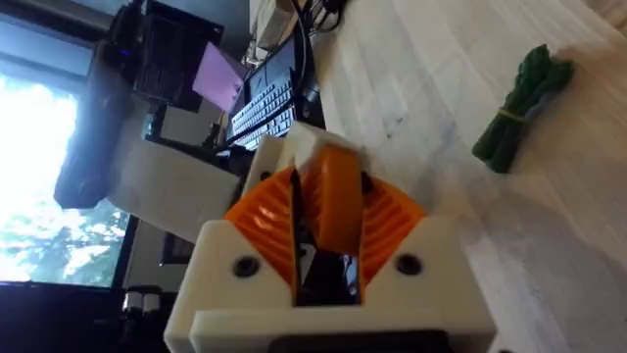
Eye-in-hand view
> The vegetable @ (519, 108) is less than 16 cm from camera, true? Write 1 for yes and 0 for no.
0
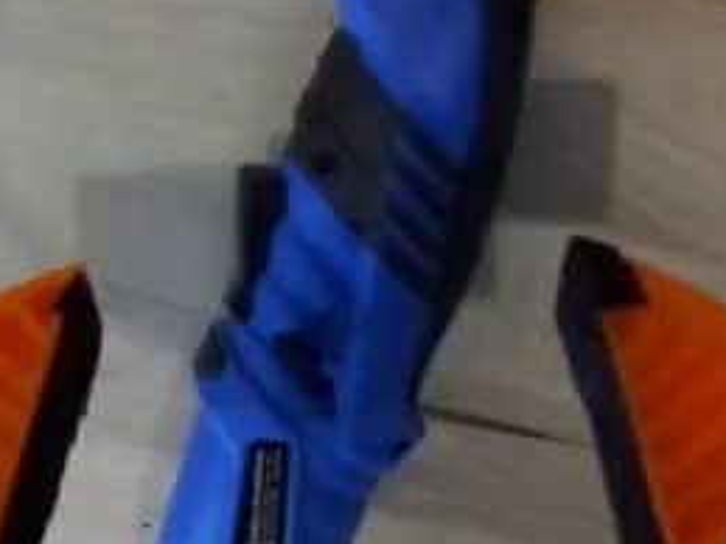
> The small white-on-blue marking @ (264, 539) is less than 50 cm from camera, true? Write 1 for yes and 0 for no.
1
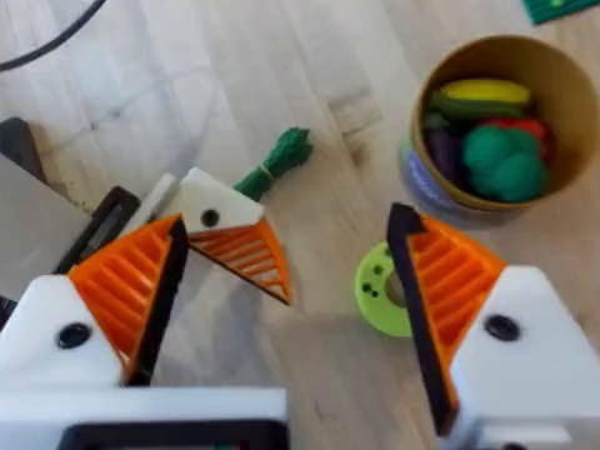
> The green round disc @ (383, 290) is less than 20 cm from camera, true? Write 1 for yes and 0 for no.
0
